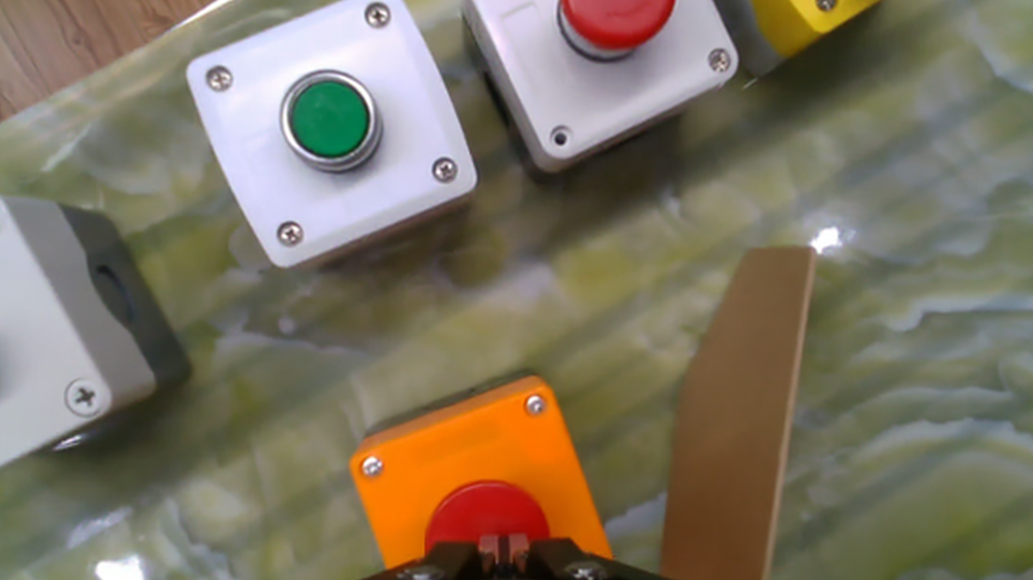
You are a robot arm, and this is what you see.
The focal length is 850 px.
### Is the green cap at [329, 115]'s width under 0.4 inches?
Nope

### How far are the red cap at [487, 509] and the green cap at [329, 115] from each other? Roughly is fine. Tell me briefly.
I'd say 5 inches.

